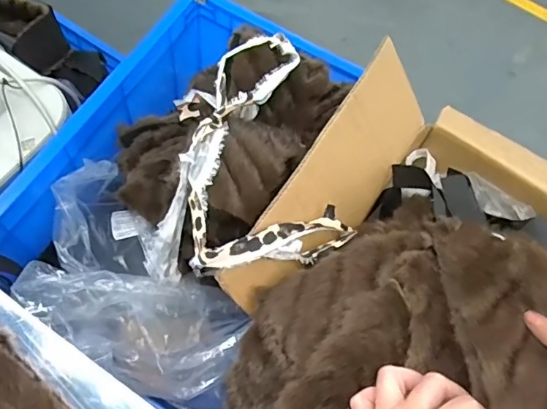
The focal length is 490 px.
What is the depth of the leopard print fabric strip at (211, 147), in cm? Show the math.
Edges: (252, 37), (252, 262)
Actual size ≈ 25.1 cm
Apparent size = 262 - 37 = 225 px
Distance from the camera = focal length · actual size / apparent size = 490 · 25.1 / 225 = 54.7 cm
